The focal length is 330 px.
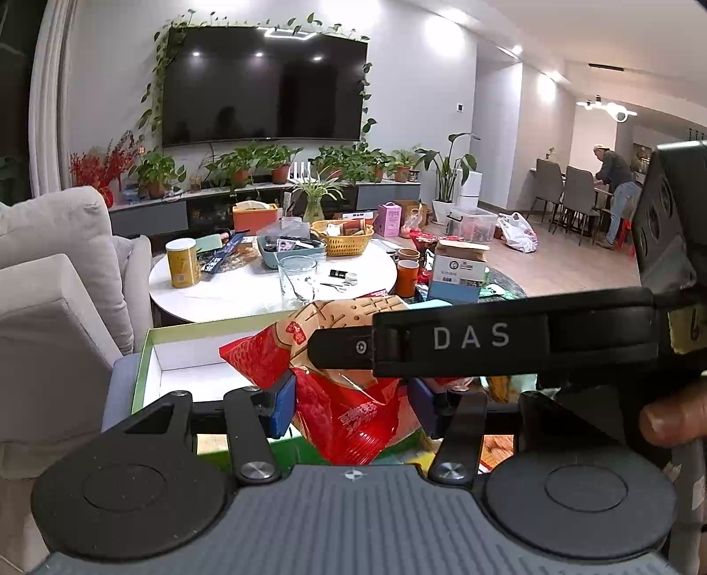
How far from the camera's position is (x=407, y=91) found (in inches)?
103.71

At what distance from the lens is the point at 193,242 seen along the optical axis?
807 millimetres

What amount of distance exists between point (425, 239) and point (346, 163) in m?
1.677

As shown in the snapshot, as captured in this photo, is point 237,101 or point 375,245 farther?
point 237,101

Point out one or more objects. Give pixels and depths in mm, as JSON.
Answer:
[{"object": "yellow basket", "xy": [343, 241], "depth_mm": 1020}]

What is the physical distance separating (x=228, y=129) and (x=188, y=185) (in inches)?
19.48

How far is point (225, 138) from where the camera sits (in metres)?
2.069

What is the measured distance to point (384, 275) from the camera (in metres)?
0.951

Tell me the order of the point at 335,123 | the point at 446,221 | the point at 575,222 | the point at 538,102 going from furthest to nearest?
the point at 575,222 → the point at 538,102 → the point at 446,221 → the point at 335,123

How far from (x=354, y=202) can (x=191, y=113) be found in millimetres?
1476

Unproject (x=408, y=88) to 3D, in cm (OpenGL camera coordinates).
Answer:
(51.2, 194.0, -262.7)

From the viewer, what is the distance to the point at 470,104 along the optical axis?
10.083 feet

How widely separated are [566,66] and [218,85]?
14.485 feet

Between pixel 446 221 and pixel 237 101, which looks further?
pixel 446 221

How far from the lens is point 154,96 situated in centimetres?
166.5

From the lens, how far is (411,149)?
2.920 metres

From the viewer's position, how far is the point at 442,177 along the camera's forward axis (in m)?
3.036

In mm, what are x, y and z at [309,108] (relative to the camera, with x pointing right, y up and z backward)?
(-344, 1462, -2267)
